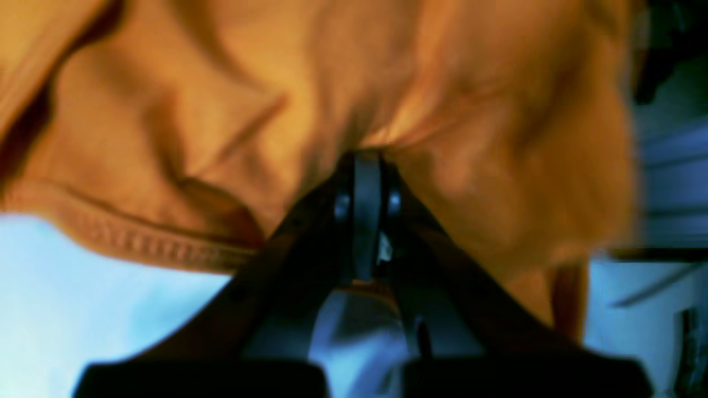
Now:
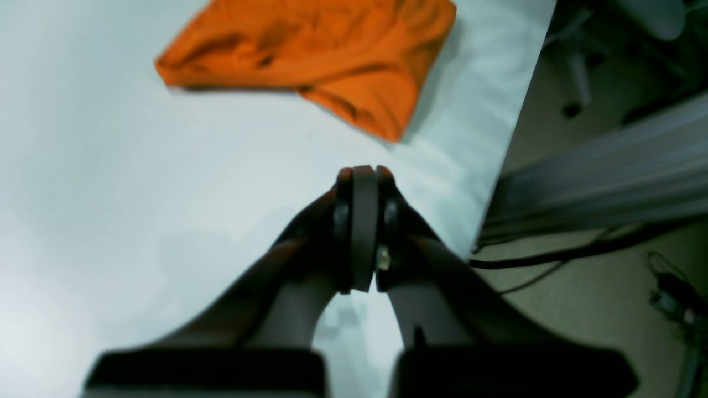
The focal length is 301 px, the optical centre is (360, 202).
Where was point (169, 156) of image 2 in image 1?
out of view
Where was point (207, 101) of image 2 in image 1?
out of view
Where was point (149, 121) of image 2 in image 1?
out of view
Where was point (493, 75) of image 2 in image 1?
out of view
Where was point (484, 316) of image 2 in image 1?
on the gripper
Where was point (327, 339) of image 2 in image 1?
out of view
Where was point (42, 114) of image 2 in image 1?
out of view
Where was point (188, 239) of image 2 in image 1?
out of view
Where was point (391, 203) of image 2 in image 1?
on the gripper
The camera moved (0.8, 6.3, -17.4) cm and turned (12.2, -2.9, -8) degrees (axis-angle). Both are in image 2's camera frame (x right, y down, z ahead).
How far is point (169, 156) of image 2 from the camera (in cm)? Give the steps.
In image 1: out of view, so can't triangulate
Depth ≈ 23.3 cm
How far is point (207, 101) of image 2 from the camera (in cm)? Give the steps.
In image 1: out of view, so can't triangulate
Depth ≈ 24.8 cm
